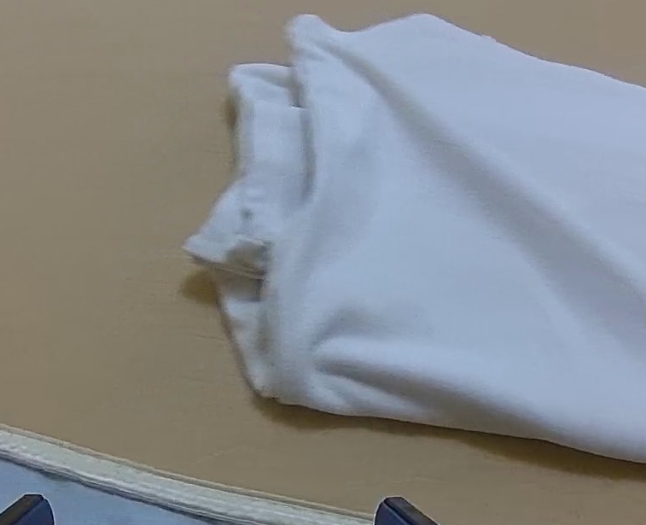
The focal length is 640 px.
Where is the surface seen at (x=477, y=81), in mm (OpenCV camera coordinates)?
(91, -106, 352)

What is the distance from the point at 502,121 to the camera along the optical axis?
13.04 inches

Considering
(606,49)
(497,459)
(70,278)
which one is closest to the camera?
(497,459)

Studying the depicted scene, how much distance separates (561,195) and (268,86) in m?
0.18

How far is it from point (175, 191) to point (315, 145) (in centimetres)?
9.6

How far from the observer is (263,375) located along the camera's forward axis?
274 millimetres

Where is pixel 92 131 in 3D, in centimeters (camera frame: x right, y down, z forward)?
(-14.7, -8.9, 39.0)

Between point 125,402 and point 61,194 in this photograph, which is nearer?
point 125,402

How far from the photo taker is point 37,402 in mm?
273

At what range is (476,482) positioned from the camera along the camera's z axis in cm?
25.6

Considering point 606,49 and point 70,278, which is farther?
point 606,49

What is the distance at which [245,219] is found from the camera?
29.1cm

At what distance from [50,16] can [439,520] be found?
1.627 feet

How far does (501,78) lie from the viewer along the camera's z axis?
359mm

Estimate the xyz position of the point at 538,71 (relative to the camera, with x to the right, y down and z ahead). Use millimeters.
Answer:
(138, -123, 374)

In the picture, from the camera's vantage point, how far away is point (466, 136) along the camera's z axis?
320 mm

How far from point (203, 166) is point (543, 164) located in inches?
7.53

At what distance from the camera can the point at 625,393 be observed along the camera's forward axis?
0.868 ft

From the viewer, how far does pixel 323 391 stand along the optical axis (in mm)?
261

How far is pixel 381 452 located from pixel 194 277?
0.13 metres

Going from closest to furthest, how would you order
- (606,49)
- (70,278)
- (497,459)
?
1. (497,459)
2. (70,278)
3. (606,49)

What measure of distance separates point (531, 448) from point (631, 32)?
15.88 inches
